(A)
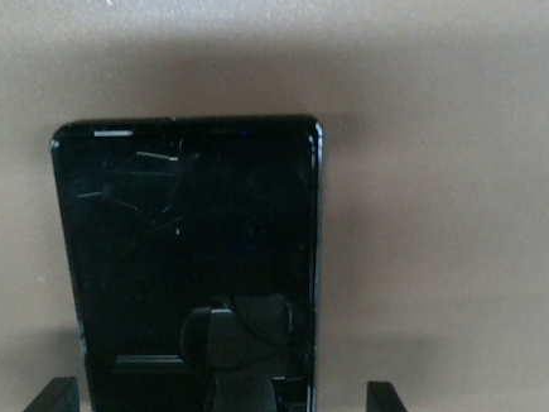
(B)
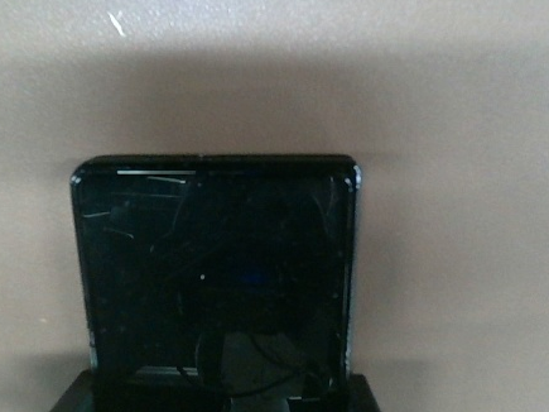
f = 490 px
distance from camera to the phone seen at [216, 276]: 12.4 centimetres
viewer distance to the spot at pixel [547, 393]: 15.4 centimetres
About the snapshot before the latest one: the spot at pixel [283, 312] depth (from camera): 13.3 centimetres
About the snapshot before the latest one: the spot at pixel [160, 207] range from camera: 12.2 centimetres
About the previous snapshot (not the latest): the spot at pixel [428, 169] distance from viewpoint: 14.2 centimetres
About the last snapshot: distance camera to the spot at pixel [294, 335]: 12.9 centimetres
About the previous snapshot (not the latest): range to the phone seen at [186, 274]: 12.8 centimetres
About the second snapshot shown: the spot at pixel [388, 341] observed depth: 14.6 centimetres
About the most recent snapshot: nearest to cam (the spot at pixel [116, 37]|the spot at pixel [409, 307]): the spot at pixel [116, 37]
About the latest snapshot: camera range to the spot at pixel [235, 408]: 13.4 centimetres
